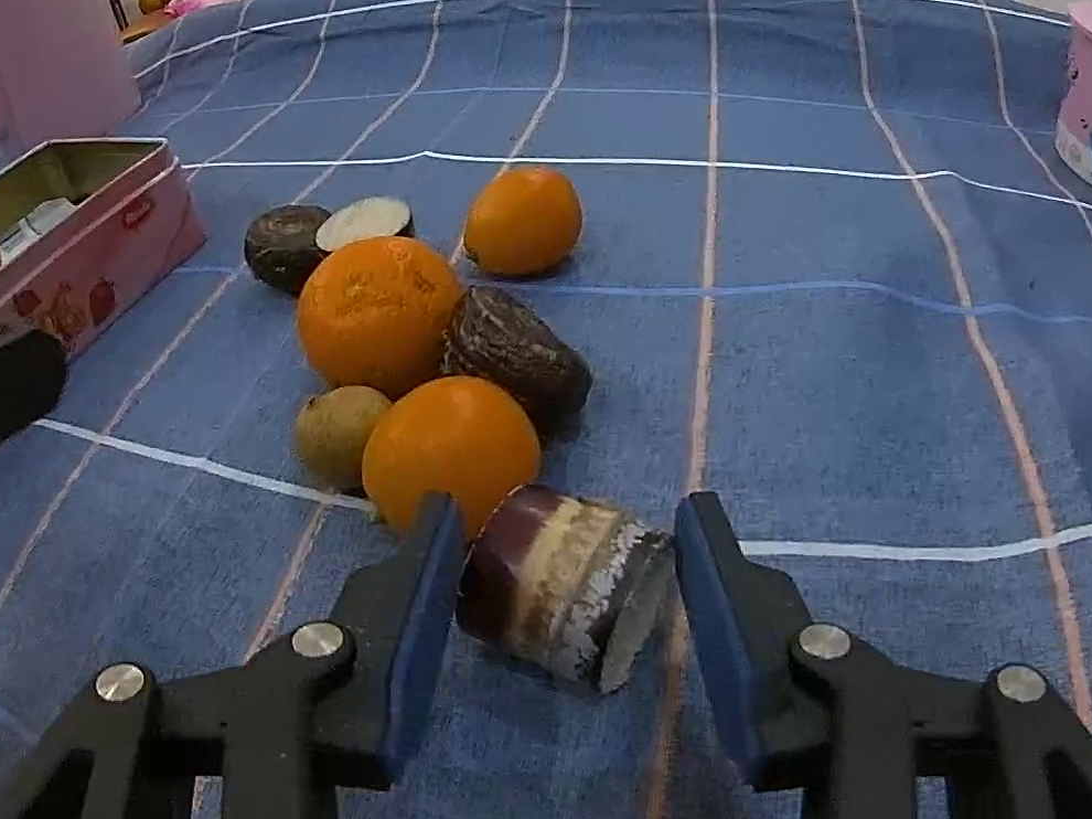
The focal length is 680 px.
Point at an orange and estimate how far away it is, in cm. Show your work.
Pixel: (460, 439)
Endpoints: (384, 519), (510, 397)
Apparent size = √((510 − 384)² + (519 − 397)²) = 175 px
True size ≈ 3.8 cm
Depth = focal length × true size / apparent size = 680 × 3.8 / 175 = 14.8 cm
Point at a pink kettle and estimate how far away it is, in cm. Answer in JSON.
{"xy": [44, 41], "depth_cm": 36.0}
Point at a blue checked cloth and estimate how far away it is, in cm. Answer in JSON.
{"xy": [1012, 414], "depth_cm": 15.5}
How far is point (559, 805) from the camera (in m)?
0.101
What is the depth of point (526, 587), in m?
0.107
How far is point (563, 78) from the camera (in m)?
0.370
